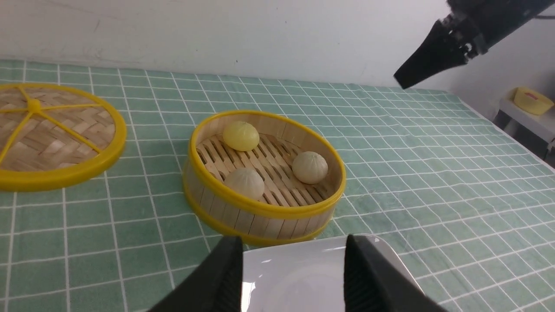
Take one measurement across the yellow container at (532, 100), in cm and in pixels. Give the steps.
True size: about 7.3 cm
Edges: (527, 112), (537, 92)
Size in the image = sqrt((537 - 527)^2 + (112 - 92)^2) = 22 px
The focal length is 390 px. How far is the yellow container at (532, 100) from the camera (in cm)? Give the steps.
Distance = focal length * true size / size in the image = 390 * 7.3 / 22 = 129.4 cm
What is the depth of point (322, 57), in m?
0.908
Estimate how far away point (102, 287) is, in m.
0.377
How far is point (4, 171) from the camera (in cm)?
43.1
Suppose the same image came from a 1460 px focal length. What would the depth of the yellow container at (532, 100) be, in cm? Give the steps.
Distance = focal length * true size / size in the image = 1460 * 7.3 / 22 = 484.5 cm
